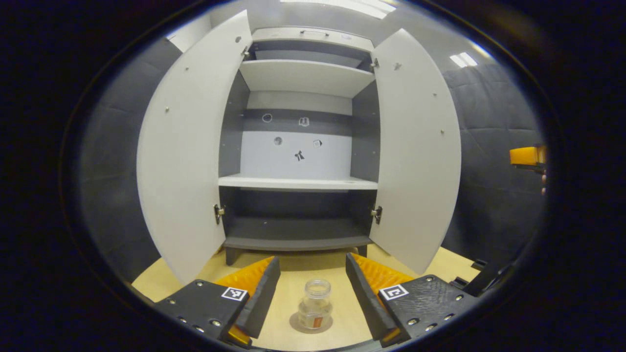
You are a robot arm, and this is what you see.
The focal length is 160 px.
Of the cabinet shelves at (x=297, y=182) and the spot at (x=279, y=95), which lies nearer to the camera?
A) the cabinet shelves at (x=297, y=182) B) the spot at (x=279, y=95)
A
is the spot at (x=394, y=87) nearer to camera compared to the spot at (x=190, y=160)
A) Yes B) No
B
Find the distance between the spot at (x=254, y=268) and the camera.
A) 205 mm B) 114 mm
B
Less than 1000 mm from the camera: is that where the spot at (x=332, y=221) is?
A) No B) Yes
B
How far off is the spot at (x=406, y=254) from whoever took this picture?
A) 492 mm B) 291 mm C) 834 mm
B
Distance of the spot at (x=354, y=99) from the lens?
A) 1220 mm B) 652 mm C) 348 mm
B
